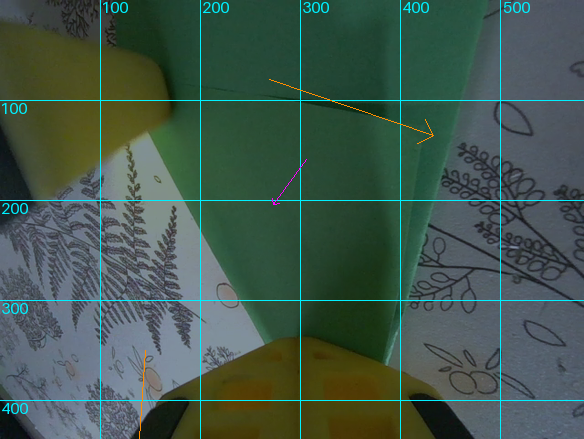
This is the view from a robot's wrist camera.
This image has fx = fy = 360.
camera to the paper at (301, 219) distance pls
The depth is 3.1 inches.
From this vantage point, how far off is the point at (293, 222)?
Depth: 3.2 inches.
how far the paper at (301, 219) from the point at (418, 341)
Close to 1.4 inches.
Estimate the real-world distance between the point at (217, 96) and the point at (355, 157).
Estimated: 1.5 inches.
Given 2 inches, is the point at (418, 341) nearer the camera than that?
No.
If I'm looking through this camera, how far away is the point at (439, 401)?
Its depth is about 2.4 inches.
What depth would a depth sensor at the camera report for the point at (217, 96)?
Estimated at 3.3 inches.
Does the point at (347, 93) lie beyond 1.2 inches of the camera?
Yes.
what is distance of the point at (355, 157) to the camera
It's about 2.7 inches away.
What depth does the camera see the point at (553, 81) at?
Maybe 2.0 inches.
